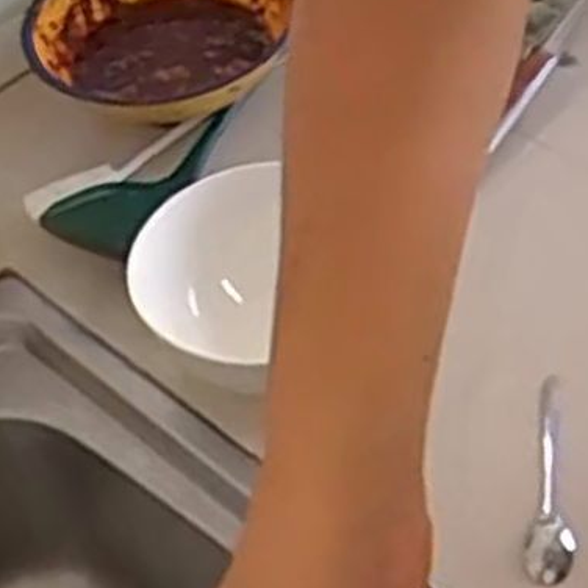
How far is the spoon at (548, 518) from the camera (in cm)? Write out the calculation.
Edges: (551, 375), (550, 587)
Actual size parallel to the image plane ≈ 10.3 cm
Apparent size = sqrt((551 - 550)^2 + (587 - 375)^2) = 212 px
Focal length ≈ 1210 px
Distance from the camera = focal length * actual size / apparent size = 1210 * 10.3 / 212 = 58.8 cm
